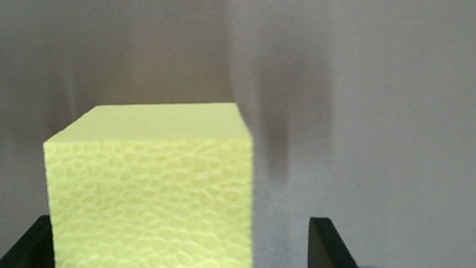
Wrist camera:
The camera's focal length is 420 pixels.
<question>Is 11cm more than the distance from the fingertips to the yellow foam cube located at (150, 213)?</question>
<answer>yes</answer>
